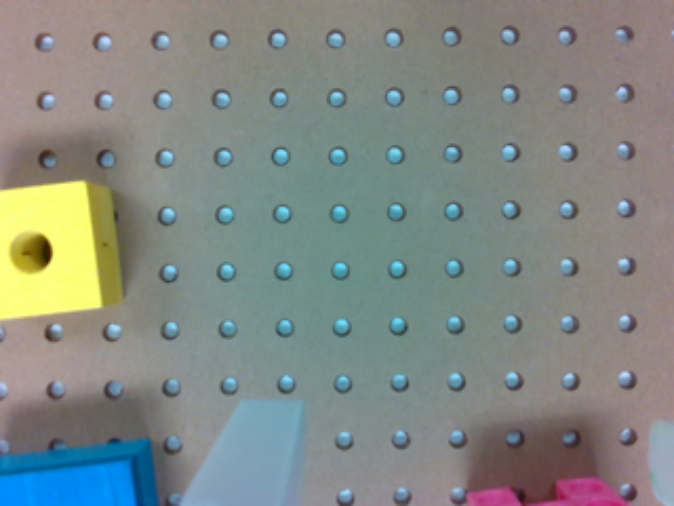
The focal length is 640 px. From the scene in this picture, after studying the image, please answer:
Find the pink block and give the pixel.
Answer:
[590, 492]

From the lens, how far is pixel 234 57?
0.902 ft

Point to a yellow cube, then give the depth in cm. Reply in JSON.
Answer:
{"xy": [51, 249], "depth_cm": 26.9}

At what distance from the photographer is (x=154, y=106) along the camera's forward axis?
27.5 centimetres

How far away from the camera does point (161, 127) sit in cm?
27.5

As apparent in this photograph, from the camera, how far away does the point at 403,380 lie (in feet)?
0.917

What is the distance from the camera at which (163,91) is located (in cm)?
27.5

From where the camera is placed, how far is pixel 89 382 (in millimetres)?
277

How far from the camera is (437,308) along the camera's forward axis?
27.8 centimetres

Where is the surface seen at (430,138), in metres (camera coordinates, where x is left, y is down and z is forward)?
(-0.040, -0.049, 0.277)

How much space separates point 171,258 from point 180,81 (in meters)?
0.075

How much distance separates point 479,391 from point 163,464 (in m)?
0.139

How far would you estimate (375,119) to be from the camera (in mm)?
276

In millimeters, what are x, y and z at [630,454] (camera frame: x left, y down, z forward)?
(-126, 87, 281)

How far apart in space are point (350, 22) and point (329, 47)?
14mm

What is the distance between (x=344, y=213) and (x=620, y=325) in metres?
0.129

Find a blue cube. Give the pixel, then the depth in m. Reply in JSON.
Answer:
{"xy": [74, 477], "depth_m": 0.249}
